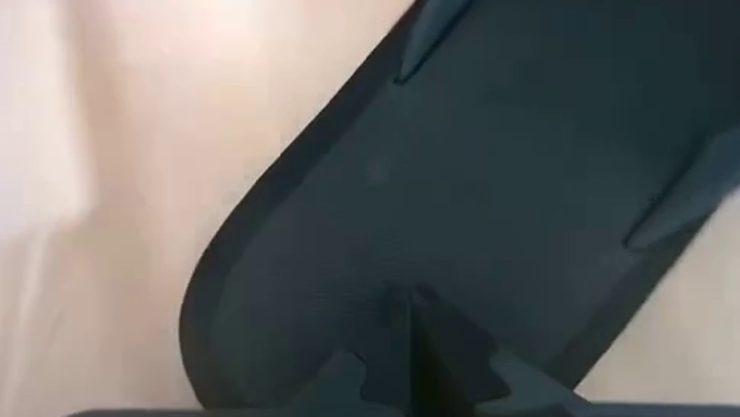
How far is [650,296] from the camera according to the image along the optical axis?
4.96 inches

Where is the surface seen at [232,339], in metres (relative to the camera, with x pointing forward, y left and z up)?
(0.122, 0.034, -0.033)

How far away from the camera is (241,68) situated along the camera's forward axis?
0.147 m

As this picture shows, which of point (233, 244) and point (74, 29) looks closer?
point (233, 244)

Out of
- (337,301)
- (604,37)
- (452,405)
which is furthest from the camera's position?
(604,37)

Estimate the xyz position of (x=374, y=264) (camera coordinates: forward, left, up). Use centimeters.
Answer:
(12.7, -0.1, -1.4)

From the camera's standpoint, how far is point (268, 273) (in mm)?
126

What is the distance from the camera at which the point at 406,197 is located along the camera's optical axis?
0.431 ft

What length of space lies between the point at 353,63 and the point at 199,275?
0.074 meters

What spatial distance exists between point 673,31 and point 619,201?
56mm

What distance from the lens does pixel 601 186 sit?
13.2 centimetres

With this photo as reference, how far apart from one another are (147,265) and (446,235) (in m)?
0.079

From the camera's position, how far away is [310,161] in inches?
5.35

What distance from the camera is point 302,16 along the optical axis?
15.2cm

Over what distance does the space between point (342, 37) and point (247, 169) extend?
4.9cm

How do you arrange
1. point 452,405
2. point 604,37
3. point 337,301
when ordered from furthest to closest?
point 604,37 → point 337,301 → point 452,405

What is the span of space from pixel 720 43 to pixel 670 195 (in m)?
0.052

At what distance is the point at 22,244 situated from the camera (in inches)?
5.19

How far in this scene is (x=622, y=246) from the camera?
12.8 centimetres

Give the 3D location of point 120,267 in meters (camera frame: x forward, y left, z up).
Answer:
(0.130, 0.066, -0.016)

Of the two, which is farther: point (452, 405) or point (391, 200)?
point (391, 200)

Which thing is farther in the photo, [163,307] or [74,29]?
[74,29]

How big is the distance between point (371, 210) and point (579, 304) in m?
0.057
